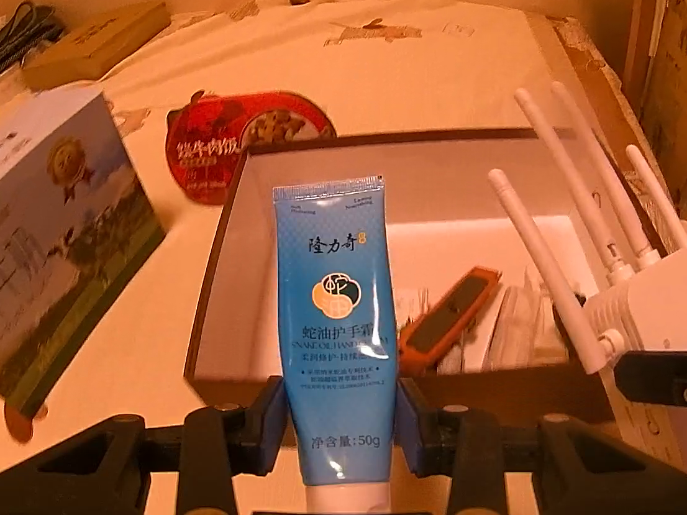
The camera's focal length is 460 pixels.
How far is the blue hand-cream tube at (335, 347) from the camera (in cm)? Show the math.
Real size ~ 4.0 cm
Opposite edges: (280, 352), (396, 343)
Apparent size = sqrt((396 - 280)**2 + (352 - 343)**2) = 116 px
Depth = focal length * real size / apparent size = 460 * 4.0 / 116 = 15.9 cm
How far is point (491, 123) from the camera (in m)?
0.609
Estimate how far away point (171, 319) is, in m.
0.446
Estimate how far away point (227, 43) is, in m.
0.914
